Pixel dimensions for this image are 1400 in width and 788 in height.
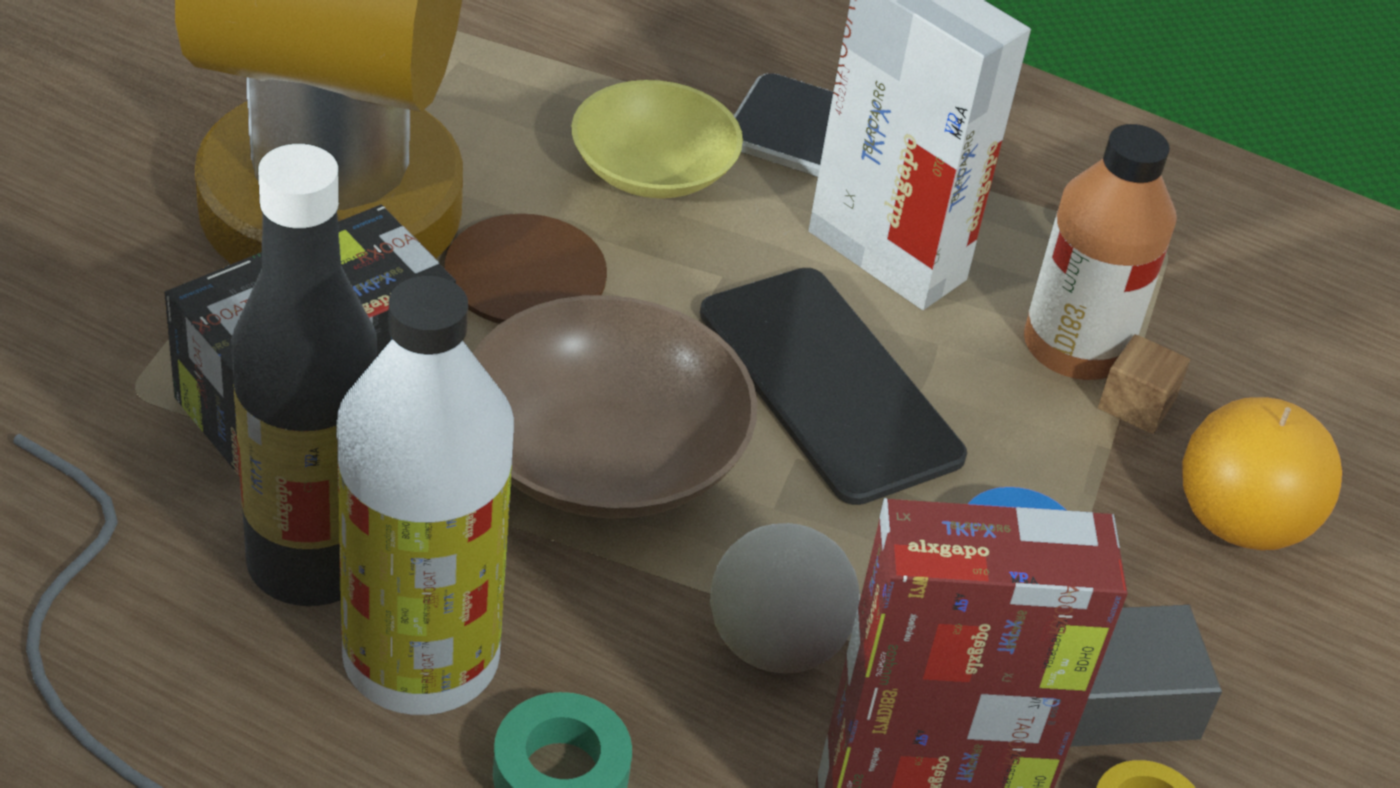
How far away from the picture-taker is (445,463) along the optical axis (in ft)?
2.795

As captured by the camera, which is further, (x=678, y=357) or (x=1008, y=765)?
(x=678, y=357)

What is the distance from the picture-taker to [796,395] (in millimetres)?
1108

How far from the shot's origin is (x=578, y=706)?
94.6cm

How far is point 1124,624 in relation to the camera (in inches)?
38.78

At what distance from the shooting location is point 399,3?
3.362ft

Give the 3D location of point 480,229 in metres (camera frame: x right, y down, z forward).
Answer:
(-0.118, -0.088, 1.178)

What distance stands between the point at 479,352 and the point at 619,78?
0.286 meters

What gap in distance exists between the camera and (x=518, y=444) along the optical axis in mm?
1067

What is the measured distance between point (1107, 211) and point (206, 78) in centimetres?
51.8

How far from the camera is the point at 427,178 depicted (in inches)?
45.49

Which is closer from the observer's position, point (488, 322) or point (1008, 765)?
point (1008, 765)

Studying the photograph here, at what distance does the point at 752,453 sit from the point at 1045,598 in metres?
0.304

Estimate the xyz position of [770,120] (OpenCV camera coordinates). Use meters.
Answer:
(0.041, -0.157, 1.263)

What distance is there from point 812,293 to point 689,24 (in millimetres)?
251

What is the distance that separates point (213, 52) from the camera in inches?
41.67

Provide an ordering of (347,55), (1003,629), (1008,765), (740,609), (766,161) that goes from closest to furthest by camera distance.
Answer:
(1003,629) → (1008,765) → (740,609) → (347,55) → (766,161)
